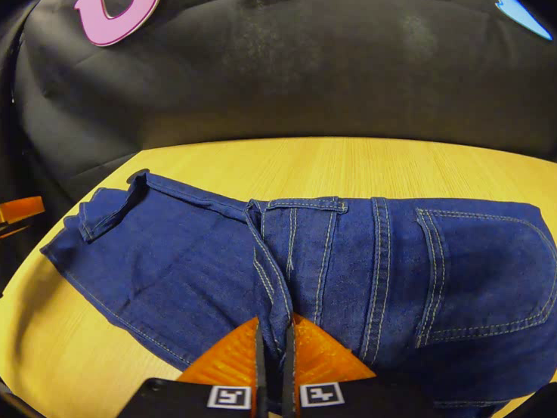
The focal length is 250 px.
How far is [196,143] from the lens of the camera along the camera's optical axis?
49.4 centimetres

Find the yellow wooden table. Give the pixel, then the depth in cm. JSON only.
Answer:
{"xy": [321, 160], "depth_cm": 37.2}

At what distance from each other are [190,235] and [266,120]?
0.293 meters

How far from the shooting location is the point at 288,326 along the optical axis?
12.3 cm

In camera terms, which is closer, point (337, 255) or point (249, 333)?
point (249, 333)

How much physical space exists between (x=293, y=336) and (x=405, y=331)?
7.4 cm

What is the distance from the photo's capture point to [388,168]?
1.076ft

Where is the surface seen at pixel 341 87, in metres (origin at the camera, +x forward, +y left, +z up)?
(0.353, -0.107, 0.233)

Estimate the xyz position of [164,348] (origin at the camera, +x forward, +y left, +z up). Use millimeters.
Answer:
(144, 89, -122)

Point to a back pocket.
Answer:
[492, 274]

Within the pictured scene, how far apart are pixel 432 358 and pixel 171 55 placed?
52.0cm

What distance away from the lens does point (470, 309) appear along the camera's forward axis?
117 millimetres

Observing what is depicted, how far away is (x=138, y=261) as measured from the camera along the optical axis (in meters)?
0.228

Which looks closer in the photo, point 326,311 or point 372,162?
point 326,311

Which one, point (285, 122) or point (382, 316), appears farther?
point (285, 122)

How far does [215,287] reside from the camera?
19.4 centimetres

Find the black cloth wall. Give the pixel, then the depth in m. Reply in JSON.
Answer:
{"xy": [283, 73], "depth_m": 0.355}

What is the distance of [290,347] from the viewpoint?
0.102m

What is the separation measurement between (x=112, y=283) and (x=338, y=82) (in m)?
0.453

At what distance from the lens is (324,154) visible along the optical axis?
387 millimetres
